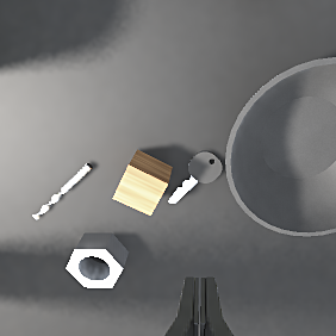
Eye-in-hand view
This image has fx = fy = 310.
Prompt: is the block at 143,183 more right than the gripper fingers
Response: No

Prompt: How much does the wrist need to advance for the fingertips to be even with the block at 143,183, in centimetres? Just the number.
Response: 8.5

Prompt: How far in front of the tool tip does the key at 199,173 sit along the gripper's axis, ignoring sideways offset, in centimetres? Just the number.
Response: 10.9

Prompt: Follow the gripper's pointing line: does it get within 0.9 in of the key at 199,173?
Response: Yes

